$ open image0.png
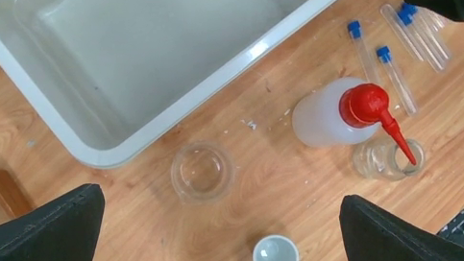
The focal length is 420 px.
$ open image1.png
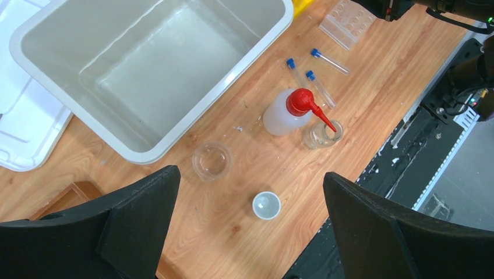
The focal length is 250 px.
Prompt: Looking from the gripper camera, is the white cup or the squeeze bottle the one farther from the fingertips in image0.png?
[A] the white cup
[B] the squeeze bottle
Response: [A] the white cup

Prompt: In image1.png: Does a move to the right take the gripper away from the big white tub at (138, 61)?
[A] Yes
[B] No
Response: [A] Yes

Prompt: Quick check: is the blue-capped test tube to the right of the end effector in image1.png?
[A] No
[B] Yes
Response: [B] Yes

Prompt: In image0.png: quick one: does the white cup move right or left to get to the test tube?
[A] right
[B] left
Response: [A] right

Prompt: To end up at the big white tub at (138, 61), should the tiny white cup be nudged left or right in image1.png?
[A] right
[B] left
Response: [B] left

